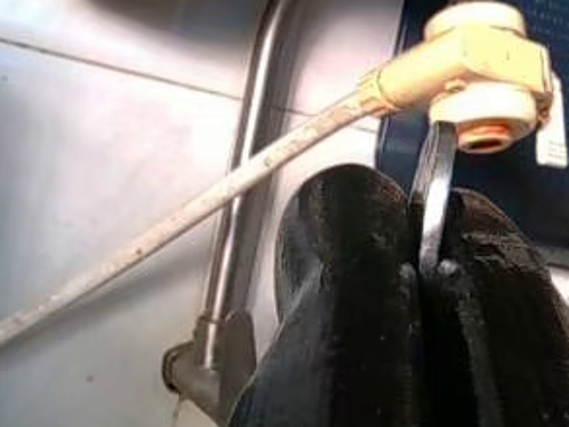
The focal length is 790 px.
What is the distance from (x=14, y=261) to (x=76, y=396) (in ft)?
0.289

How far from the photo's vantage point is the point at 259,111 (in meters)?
0.464

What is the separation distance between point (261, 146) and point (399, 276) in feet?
1.308

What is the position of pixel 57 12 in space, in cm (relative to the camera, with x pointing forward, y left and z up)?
(43.0, 12.3, 11.0)

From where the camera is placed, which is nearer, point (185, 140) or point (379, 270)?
point (379, 270)

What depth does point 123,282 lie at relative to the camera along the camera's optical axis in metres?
0.465

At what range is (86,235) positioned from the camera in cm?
45.2

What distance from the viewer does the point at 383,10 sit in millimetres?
517

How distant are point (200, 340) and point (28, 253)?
0.107 m

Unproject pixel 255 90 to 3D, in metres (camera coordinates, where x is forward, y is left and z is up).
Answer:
(0.461, 0.016, 0.073)

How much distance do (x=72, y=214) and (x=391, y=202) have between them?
378mm

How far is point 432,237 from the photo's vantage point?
8.5cm

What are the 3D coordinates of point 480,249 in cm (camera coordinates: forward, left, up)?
(8.0, -2.1, -0.4)

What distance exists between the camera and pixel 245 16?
47.8cm

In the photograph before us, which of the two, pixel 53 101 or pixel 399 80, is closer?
pixel 399 80

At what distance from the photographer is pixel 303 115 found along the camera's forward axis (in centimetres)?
50.6

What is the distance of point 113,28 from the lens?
0.445 m

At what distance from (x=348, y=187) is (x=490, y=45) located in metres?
0.229

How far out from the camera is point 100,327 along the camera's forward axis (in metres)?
0.462

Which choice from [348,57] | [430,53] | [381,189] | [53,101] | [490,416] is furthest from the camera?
[348,57]

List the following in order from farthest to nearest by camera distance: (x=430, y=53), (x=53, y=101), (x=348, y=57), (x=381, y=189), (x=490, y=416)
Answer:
(x=348, y=57)
(x=53, y=101)
(x=430, y=53)
(x=381, y=189)
(x=490, y=416)

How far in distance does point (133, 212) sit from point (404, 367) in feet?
1.350

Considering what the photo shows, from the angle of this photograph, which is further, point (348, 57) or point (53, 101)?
point (348, 57)
